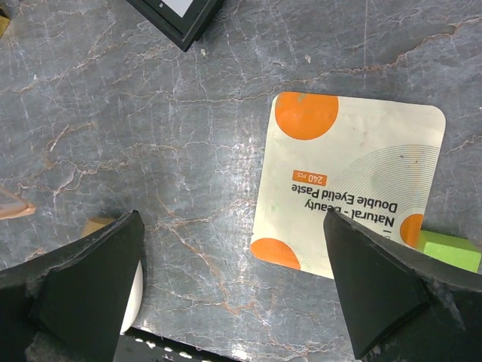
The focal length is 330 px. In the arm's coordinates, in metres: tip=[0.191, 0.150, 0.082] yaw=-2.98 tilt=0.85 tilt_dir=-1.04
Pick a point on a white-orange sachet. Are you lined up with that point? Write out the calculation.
White-orange sachet: at (355, 174)
Spot straight below the gripper: (275, 196)
Error right in the image ≈ 0.049 m
Error up in the image ≈ 0.016 m
Image right, in the arm's axes = (cos(yaw), sin(yaw)) = (cos(-2.98), sin(-2.98)) = (-0.987, -0.161)
Image up, in the arm's axes = (-sin(yaw), cos(yaw)) = (0.161, -0.987)
Move = error right × image right + error up × image up = 0.049 × (-0.987, -0.161) + 0.016 × (0.161, -0.987) = (-0.046, -0.024) m
New position = tip + move = (0.191, 0.150) + (-0.046, -0.024) = (0.145, 0.126) m
Distance to move = √((-0.046)² + (-0.024)²) = 0.052 m
Lined up (within 0.02 m)? 0.052 ≥ 0.02, so no
